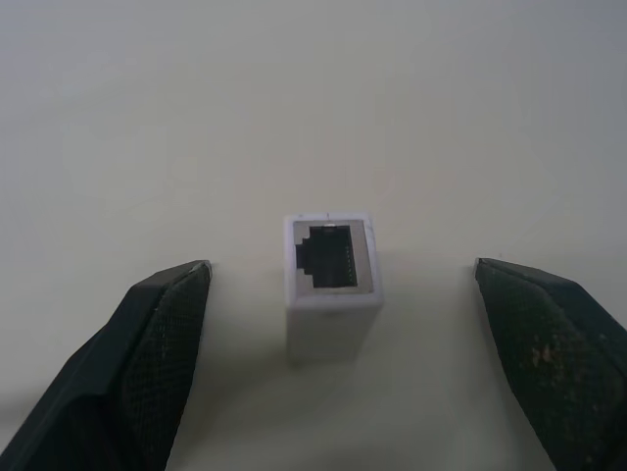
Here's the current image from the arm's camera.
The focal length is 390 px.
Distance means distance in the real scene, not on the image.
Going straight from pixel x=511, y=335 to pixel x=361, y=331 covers 0.03 meters.
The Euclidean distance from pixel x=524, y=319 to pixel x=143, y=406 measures 0.07 meters.
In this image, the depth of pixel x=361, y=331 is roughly 0.08 meters.
